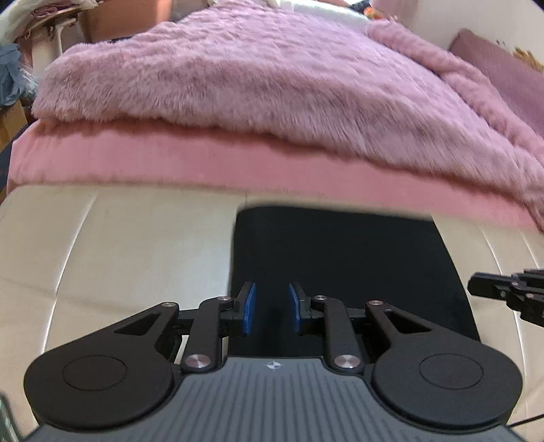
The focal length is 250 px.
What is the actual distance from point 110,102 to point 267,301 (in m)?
0.296

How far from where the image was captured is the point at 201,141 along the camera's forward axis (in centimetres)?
29.0

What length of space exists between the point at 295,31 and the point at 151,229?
0.886m

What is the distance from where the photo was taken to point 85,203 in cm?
24.5

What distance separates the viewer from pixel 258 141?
30.6 cm

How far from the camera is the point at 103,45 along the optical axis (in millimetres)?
231

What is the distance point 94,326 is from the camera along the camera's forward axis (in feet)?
0.560

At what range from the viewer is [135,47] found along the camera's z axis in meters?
0.240

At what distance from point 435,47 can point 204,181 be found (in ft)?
4.949

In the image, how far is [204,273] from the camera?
0.223 meters

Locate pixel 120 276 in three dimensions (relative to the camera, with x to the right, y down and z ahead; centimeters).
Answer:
(-14.4, 4.4, 20.4)

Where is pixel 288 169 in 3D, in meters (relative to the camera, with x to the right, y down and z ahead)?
(0.020, -0.075, 0.308)

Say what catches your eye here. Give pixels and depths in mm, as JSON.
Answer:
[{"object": "black pants", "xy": [340, 258], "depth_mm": 227}]

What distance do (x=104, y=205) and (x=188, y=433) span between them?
0.288 meters

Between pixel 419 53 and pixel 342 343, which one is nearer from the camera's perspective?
pixel 342 343

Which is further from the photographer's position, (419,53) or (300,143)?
(419,53)

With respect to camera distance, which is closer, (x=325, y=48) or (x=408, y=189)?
(x=408, y=189)

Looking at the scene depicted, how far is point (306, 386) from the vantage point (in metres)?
0.052
